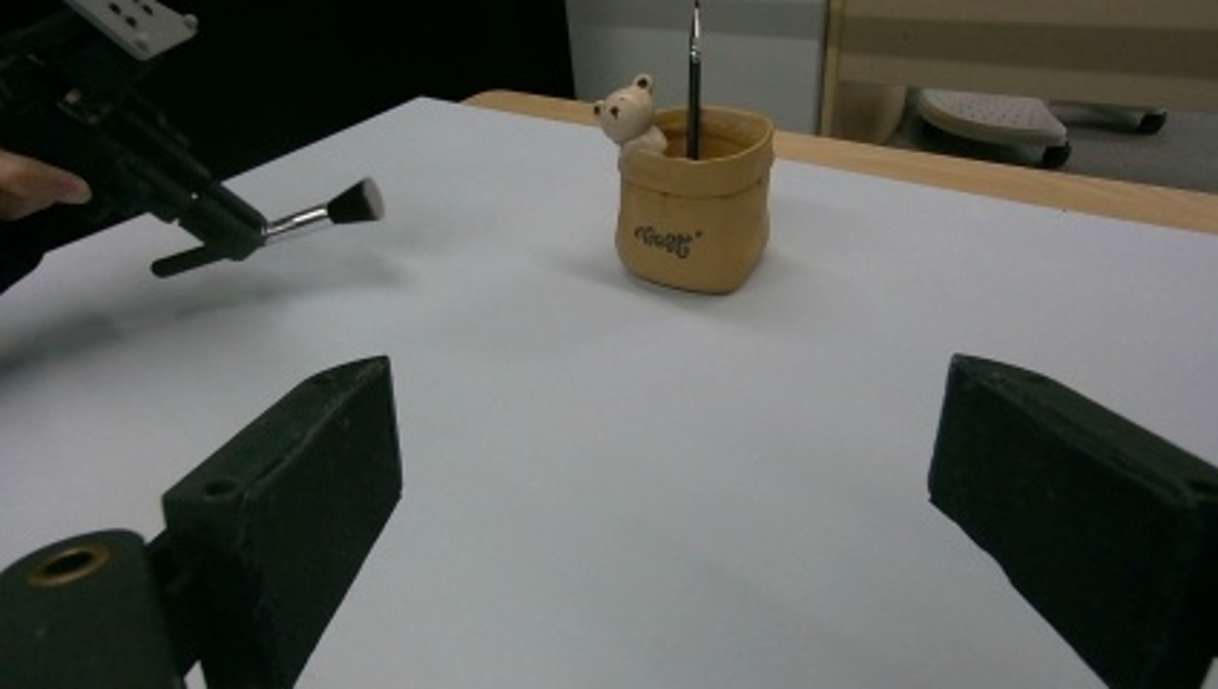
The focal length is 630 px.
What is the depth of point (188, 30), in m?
0.315
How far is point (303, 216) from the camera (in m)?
0.380
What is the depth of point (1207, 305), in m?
0.282
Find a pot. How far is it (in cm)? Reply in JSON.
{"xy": [693, 202], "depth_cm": 30.0}
